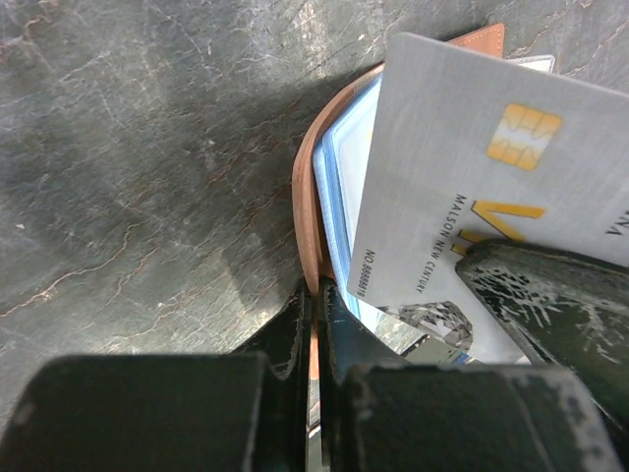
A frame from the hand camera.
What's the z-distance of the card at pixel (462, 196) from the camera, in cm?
Depth: 9.2 centimeters.
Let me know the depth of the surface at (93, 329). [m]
Approximately 0.127 meters.
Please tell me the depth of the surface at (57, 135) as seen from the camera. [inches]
Close to 4.0 inches.
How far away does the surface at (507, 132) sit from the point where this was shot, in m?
0.079 meters, roughly.
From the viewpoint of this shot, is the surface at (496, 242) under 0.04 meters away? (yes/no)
No.
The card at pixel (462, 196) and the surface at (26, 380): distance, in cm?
Estimated: 14.1 centimeters.
